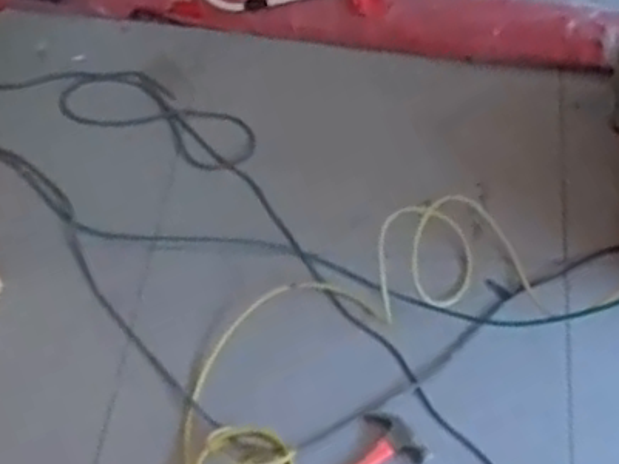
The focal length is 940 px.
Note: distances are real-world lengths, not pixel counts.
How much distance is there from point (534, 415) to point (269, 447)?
1.429 ft

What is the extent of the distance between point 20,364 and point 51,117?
1.798ft

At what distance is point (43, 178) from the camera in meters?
1.923

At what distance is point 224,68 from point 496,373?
81.8 cm

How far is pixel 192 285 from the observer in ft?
5.769

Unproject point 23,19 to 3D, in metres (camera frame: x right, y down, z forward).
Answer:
(-0.640, -0.480, 2.136)

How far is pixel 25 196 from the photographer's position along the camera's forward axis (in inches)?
74.50

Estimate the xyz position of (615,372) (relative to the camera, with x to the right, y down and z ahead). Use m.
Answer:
(0.506, 0.232, 1.549)

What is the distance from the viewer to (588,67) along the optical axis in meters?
1.885

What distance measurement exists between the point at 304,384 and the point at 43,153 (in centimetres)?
71.7

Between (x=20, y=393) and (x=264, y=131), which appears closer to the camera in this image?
(x=20, y=393)

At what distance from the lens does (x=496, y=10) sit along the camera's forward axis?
1.911 meters

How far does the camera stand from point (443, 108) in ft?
5.799

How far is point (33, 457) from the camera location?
166.9 cm

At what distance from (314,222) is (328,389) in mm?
325

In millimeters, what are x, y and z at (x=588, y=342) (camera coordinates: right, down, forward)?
(471, 187, 1577)

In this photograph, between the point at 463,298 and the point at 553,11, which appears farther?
the point at 553,11

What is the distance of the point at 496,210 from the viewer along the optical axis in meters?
1.726

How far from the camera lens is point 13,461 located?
1666mm

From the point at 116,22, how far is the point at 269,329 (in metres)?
0.798
